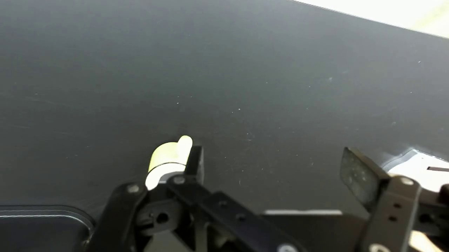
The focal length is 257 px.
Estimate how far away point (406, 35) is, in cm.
50.4
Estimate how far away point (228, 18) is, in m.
0.44
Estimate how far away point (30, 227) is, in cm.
52.6
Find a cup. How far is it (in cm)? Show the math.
Pixel: (165, 156)
Edges: (147, 171), (191, 147)
Size in pixels = sqrt((191 - 147)**2 + (171 - 147)**2) = 50 px
Actual size ~ 9.1 cm
Depth = focal length * actual size / size in pixels = 257 * 9.1 / 50 = 46.8 cm
